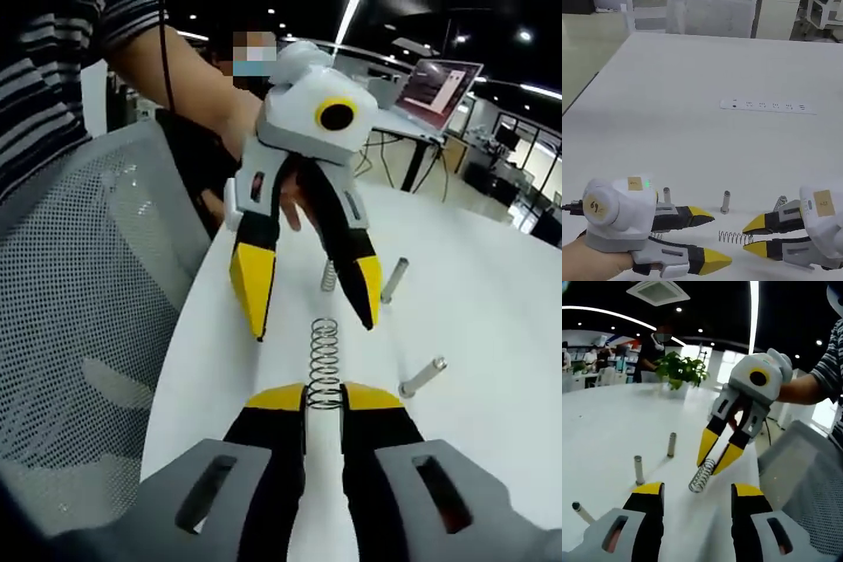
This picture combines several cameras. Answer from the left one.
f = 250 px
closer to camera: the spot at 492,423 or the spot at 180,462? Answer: spot at 180,462
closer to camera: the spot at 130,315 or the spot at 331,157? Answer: spot at 331,157
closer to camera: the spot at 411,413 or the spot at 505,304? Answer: spot at 411,413
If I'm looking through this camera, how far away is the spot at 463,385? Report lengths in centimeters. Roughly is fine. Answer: 18
